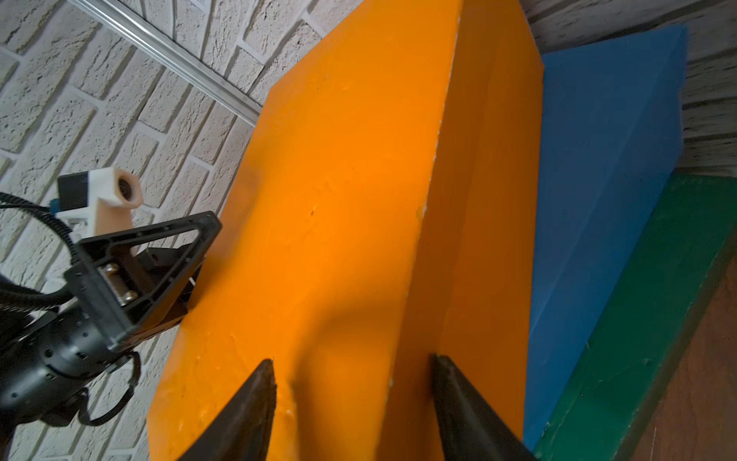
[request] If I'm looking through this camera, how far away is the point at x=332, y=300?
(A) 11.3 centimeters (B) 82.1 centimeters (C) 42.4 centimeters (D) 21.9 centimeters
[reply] A
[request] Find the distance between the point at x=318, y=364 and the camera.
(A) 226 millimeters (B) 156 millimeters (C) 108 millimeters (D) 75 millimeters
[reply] C
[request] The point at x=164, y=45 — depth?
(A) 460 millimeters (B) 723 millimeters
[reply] A
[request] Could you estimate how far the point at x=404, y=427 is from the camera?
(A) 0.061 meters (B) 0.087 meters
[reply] B
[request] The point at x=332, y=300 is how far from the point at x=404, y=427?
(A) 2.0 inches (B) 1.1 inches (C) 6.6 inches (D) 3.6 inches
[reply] A
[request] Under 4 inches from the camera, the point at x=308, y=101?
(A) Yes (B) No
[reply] B
